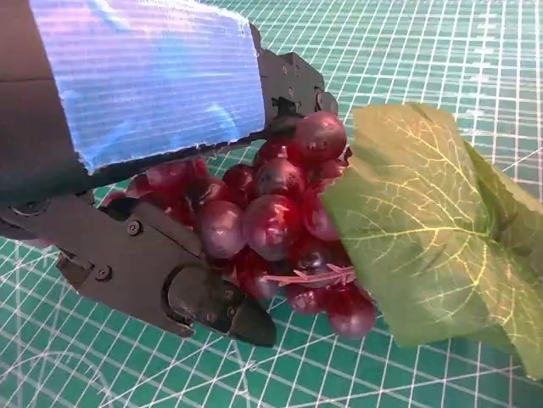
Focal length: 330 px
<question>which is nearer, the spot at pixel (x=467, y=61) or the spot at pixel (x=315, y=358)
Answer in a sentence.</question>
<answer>The spot at pixel (x=315, y=358) is the nearer one.</answer>
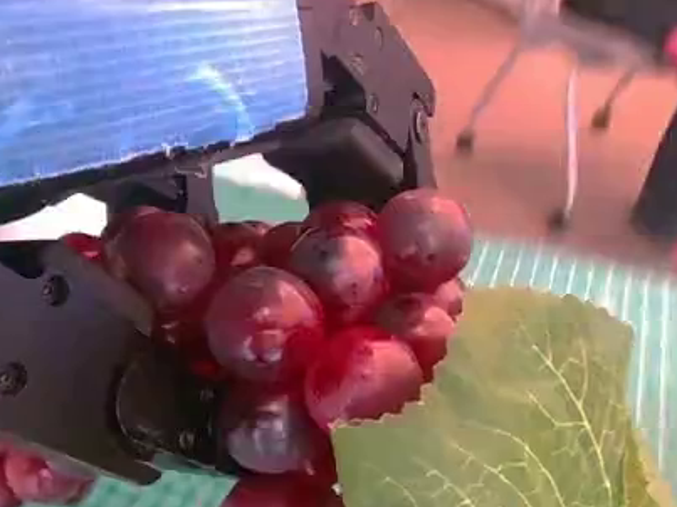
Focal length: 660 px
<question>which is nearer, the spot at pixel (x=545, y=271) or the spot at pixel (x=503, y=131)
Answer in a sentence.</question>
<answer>The spot at pixel (x=545, y=271) is the nearer one.</answer>
